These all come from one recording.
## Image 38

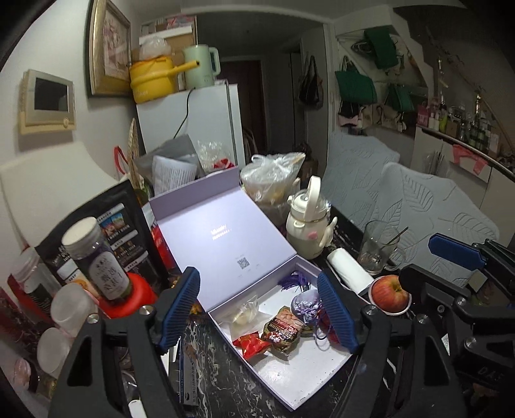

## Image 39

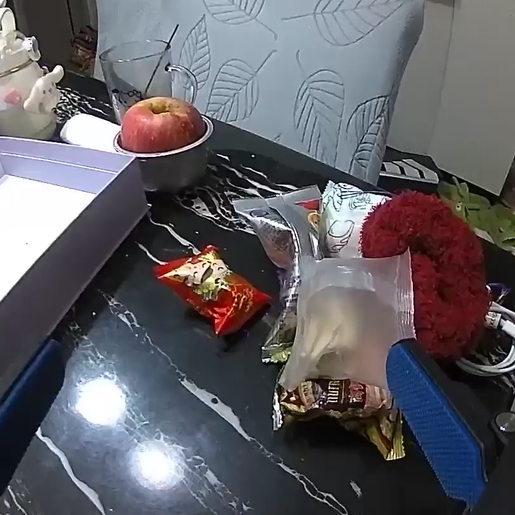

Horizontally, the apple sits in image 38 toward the right.
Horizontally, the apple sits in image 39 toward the left.
